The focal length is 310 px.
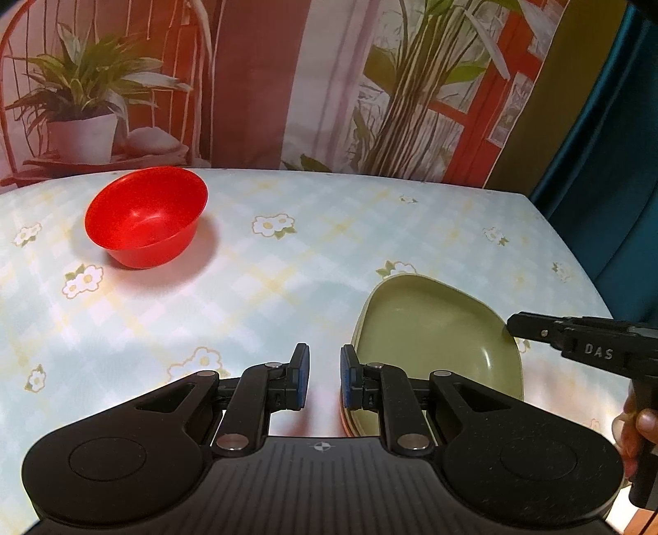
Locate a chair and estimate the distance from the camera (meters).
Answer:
[205, 75], 0.329 meters

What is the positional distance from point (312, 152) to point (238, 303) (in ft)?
1.016

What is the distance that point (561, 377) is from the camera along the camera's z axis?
25.3 centimetres

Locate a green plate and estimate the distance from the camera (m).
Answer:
(436, 342), 0.214 m

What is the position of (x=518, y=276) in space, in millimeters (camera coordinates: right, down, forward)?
(253, 4, 348)

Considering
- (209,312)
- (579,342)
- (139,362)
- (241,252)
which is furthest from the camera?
(241,252)

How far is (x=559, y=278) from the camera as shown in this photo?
37.2 cm

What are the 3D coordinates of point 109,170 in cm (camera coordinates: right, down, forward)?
(-35.4, -16.6, 38.6)

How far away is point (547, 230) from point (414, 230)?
1.074 ft

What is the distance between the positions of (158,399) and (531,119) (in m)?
0.656

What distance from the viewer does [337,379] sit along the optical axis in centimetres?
21.7

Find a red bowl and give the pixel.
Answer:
(144, 218)

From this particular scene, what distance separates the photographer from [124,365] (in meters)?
0.183

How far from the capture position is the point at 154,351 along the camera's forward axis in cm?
19.7

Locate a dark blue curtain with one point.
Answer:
[617,165]

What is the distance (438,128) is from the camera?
43.4 centimetres

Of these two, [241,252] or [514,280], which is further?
[514,280]

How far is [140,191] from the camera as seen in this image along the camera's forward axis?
25.5 cm

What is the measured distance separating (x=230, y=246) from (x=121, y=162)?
0.302 m

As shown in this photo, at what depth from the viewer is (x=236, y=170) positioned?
37.5 cm

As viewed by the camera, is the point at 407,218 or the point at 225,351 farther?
the point at 407,218
